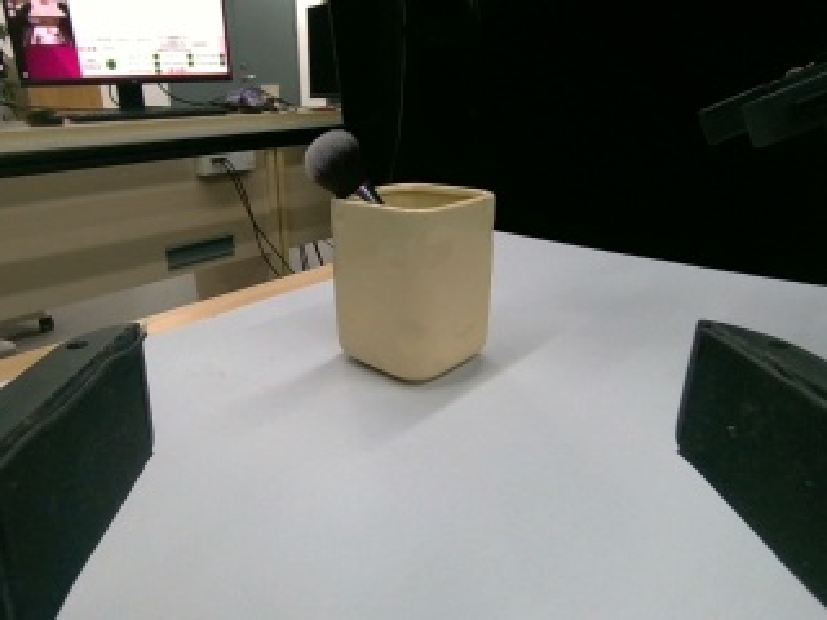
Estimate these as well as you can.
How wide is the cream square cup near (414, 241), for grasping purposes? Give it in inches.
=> That'd be about 3.8 inches.
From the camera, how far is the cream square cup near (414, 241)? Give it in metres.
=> Close to 0.310 metres.
